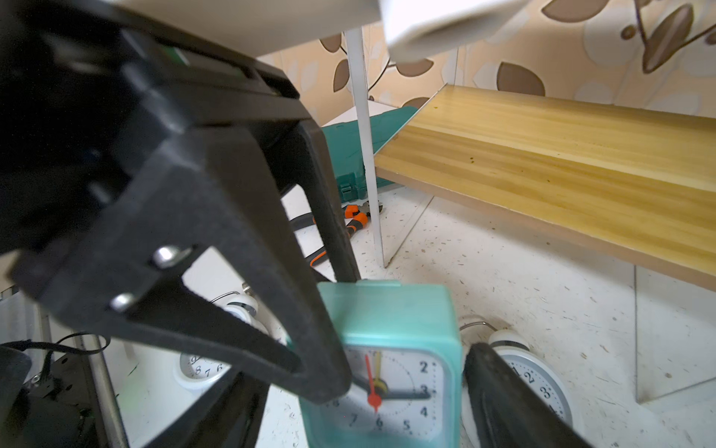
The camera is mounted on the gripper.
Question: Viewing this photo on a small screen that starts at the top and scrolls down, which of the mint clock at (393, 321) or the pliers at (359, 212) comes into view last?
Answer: the mint clock

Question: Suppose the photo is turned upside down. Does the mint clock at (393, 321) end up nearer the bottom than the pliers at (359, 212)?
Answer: no

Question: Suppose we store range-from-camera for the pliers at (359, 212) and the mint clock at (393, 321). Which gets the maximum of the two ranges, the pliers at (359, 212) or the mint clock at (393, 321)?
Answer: the pliers

